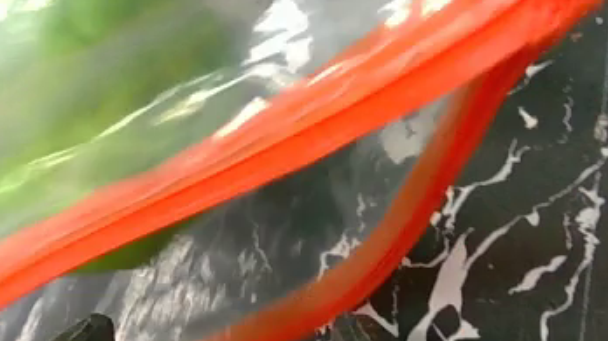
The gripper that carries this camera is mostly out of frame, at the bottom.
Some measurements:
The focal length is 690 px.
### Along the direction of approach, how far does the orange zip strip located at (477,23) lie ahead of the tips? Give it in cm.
1.3 cm.

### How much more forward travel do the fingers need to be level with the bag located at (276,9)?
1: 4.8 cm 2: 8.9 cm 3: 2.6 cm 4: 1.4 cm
2

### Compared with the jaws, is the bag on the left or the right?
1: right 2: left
1

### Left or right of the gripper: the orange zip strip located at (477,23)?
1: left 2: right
2

